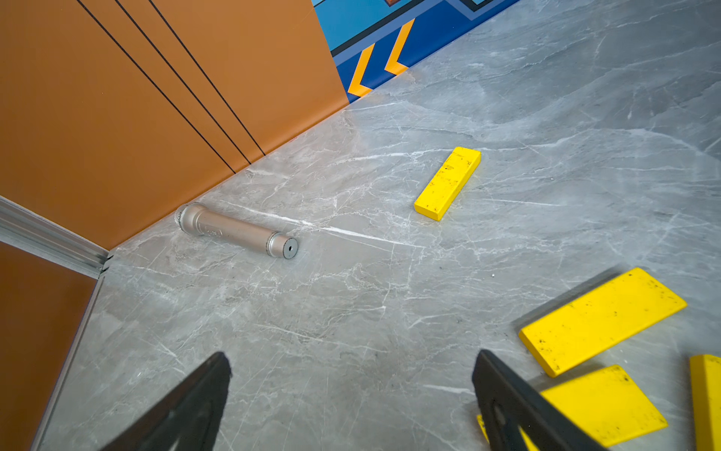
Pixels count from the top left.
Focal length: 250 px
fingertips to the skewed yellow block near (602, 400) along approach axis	26 mm
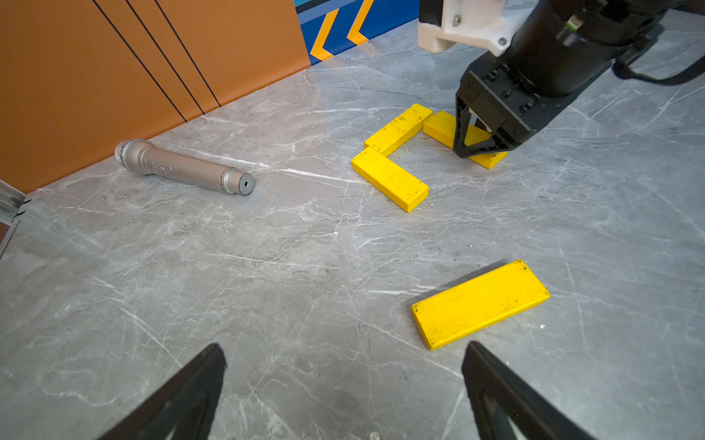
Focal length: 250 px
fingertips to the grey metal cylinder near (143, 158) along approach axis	276 mm
